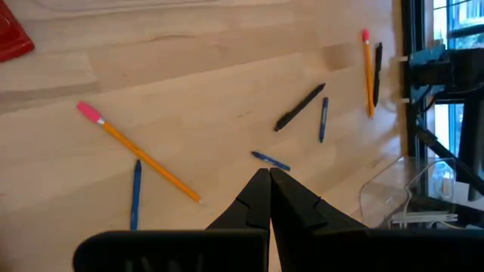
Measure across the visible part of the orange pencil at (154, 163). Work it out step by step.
True span: about 19.4 cm
Endpoints: (79, 103), (200, 201)
Span in pixels = sqrt((200 - 79)^2 + (201 - 103)^2) = 156 px
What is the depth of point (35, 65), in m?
0.239
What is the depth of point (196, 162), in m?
0.346
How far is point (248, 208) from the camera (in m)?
0.068
